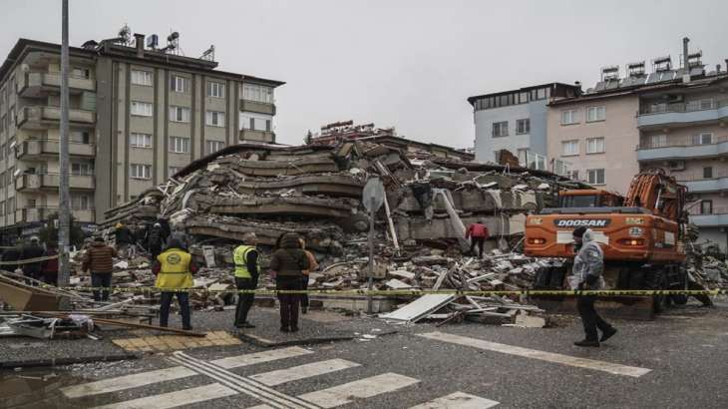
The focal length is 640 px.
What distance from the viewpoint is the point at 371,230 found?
13.3m

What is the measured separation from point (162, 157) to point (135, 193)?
3.49 meters

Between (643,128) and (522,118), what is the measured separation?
1025 cm

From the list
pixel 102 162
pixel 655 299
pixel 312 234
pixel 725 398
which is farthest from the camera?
pixel 102 162

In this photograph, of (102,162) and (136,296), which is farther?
(102,162)

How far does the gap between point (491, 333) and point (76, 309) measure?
24.0ft

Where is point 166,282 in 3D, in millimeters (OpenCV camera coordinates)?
(-3185, 1259, 10273)

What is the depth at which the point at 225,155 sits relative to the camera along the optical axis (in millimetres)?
26281

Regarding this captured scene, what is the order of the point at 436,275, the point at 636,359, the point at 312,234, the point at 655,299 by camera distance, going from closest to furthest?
the point at 636,359
the point at 655,299
the point at 436,275
the point at 312,234

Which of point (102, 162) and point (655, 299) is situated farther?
point (102, 162)

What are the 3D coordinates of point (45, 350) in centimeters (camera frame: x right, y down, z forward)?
(-427, 196, 855)

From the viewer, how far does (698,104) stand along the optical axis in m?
48.9

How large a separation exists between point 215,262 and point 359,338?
10620mm

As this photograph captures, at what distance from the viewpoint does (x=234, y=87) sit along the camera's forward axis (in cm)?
5472

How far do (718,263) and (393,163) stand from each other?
49.5ft

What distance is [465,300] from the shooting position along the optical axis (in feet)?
43.8

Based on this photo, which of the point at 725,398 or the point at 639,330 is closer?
the point at 725,398

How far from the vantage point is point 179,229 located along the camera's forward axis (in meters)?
20.7

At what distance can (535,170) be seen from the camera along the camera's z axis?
28.0 metres

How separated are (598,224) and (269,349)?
7515mm

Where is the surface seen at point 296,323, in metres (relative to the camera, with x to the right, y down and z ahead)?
(-1.11, 1.97, 10.55)

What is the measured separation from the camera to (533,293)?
12906 millimetres

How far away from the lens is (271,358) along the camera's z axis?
8562 mm
